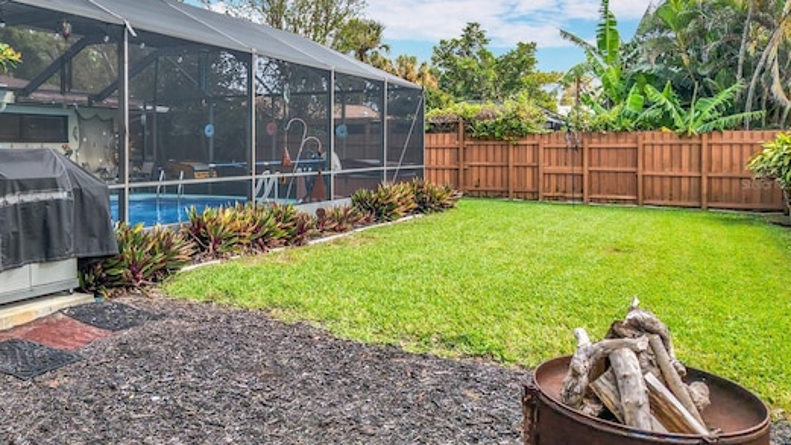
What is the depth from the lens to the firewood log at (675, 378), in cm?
218.6
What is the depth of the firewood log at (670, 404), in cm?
204.1
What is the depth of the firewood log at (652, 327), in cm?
230.3
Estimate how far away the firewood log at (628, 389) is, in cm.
205.8
